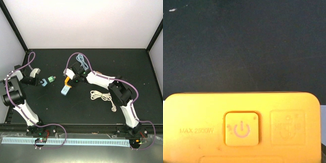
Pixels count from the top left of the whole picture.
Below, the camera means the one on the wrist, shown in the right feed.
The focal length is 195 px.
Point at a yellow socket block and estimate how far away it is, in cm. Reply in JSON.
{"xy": [243, 131], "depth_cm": 6.9}
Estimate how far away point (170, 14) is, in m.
0.180
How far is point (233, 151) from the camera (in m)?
0.070
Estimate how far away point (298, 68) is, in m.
0.170
